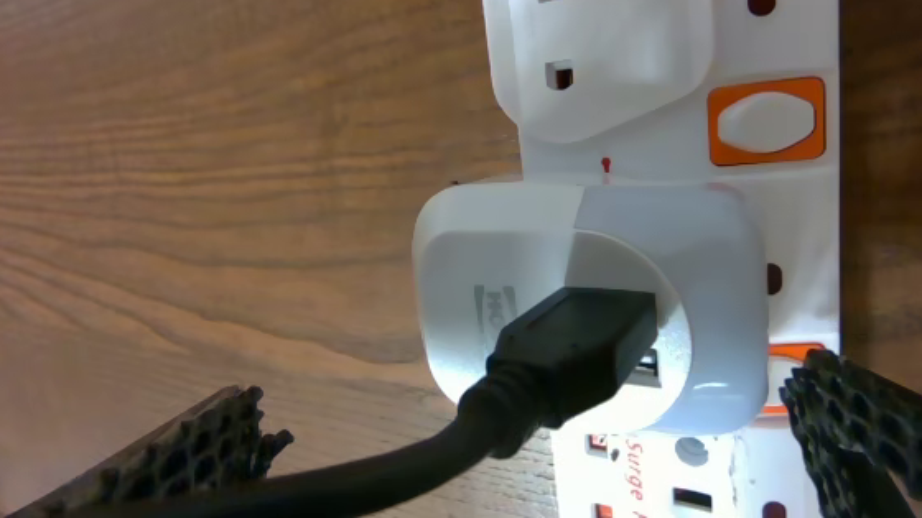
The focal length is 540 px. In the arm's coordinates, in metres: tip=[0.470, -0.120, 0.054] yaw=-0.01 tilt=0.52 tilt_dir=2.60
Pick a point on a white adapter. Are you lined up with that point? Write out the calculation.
White adapter: at (476, 282)
Where the gripper would land: (608, 305)
Error right in the picture ~ -0.009 m
Error up in the picture ~ 0.021 m
Picture right, in the arm's axes = (cos(yaw), sin(yaw)) = (cos(-0.01), sin(-0.01)) = (1.000, -0.010)
Picture up, in the arm's axes = (-sin(yaw), cos(yaw)) = (0.010, 1.000)
Move = error right * picture right + error up * picture up = -0.009 * (1.000, -0.010) + 0.021 * (0.010, 1.000) = (-0.009, 0.021) m
Goal = tip + move = (0.470, -0.120) + (-0.009, 0.021) = (0.461, -0.099) m
Distance to move = sqrt((-0.009)**2 + 0.021**2) = 0.023 m
Lined up (within 0.02 m)? 0.023 >= 0.02, so no
